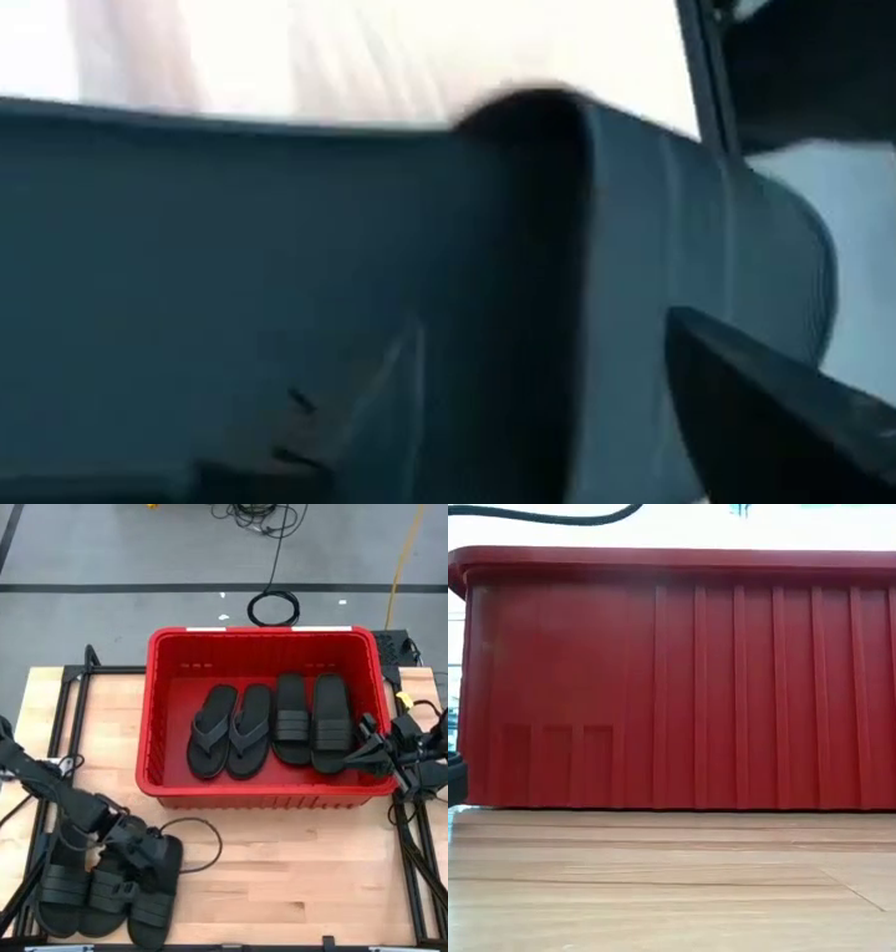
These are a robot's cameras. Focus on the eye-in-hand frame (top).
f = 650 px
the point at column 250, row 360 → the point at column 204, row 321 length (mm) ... 13
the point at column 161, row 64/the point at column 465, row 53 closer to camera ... point at column 161, row 64
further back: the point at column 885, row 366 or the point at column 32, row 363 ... point at column 885, row 366
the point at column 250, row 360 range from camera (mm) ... 151
